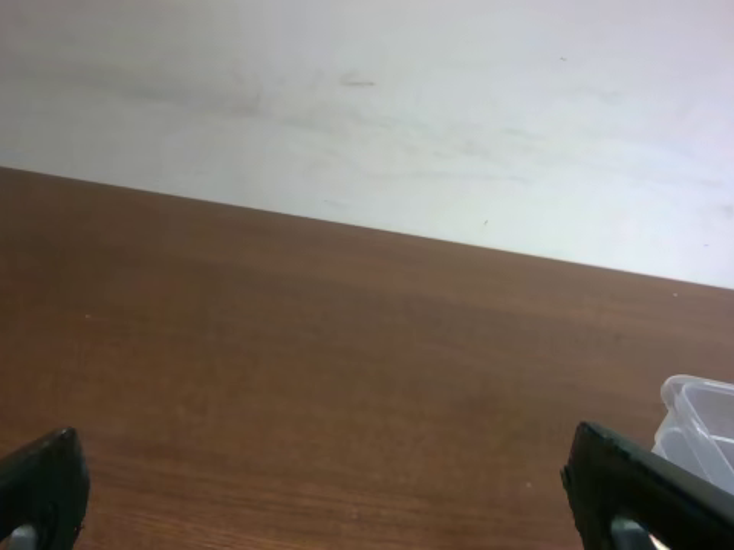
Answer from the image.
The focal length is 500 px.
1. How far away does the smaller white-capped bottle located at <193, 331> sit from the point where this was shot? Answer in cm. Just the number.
Smaller white-capped bottle not found
2. Locate a white wall with one point.
<453, 107>
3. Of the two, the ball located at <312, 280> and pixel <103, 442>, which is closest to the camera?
Not in the image
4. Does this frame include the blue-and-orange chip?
No
